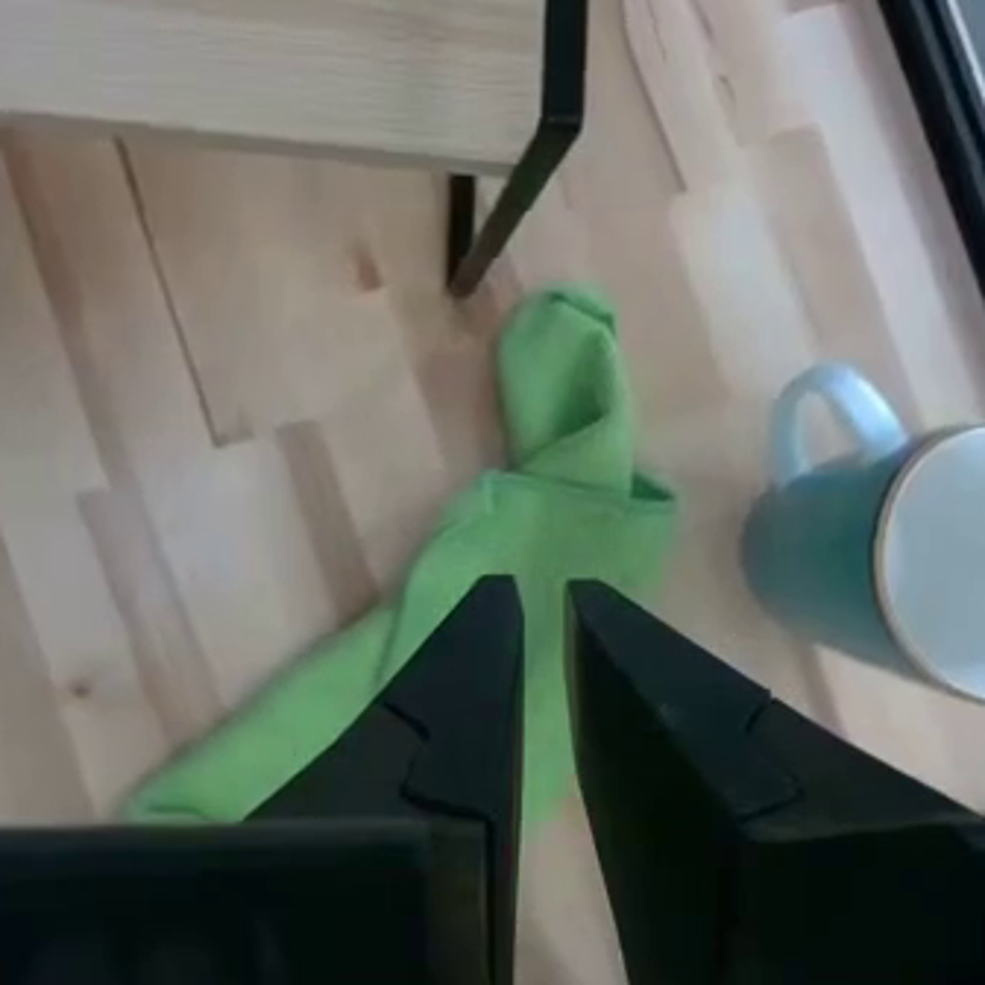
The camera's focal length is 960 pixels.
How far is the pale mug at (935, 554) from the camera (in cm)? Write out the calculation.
Actual size ≈ 8.6 cm
Edge pixels: (898, 676), (975, 427)
Size in the image = sqrt((975 - 898)^2 + (676 - 427)^2) = 261 px
Distance = focal length * actual size / size in the image = 960 * 8.6 / 261 = 31.6 cm
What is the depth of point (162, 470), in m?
0.383
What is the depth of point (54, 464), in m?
0.376
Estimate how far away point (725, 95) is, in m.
0.438
